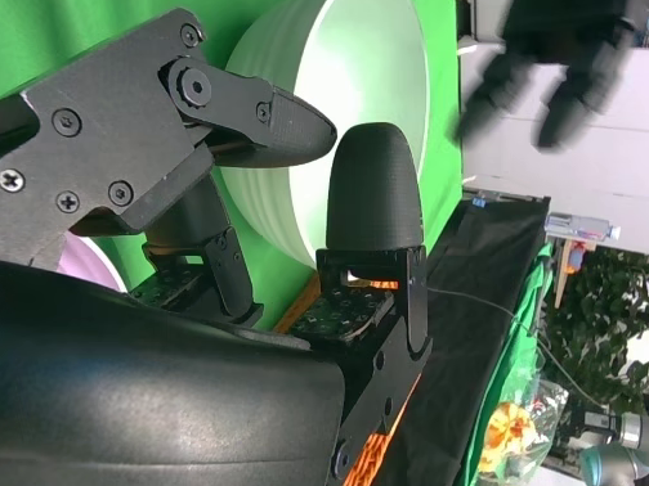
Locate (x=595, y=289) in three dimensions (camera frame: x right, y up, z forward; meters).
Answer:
(2.091, -0.363, 3.724)

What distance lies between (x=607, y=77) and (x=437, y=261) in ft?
2.82

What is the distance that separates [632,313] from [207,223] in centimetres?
425.6

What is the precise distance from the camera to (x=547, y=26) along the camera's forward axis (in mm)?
320

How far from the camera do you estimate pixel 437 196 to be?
739 mm

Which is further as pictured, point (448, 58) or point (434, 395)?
point (434, 395)

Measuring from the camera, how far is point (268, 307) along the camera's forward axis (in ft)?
1.40

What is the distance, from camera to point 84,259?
0.827 feet

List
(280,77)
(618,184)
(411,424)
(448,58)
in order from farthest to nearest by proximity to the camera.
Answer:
(618,184) → (411,424) → (448,58) → (280,77)

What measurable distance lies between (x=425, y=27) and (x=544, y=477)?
5.603ft

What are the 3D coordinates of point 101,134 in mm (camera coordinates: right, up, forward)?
(-42, 20, 96)

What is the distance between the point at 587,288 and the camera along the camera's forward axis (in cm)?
372.1

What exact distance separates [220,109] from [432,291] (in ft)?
3.37

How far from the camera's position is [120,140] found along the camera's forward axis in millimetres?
99

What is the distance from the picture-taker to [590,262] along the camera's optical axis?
378.2cm

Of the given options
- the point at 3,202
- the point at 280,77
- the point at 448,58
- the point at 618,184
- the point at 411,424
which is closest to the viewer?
the point at 3,202

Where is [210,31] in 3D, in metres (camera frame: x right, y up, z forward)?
(-0.071, 0.133, 0.321)

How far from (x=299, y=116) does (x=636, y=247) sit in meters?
2.70

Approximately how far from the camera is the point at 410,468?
88.0 cm

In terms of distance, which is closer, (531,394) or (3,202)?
(3,202)

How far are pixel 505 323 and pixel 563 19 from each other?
0.81 meters

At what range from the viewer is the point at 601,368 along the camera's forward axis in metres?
3.54

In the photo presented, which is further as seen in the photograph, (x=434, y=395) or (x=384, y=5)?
(x=434, y=395)
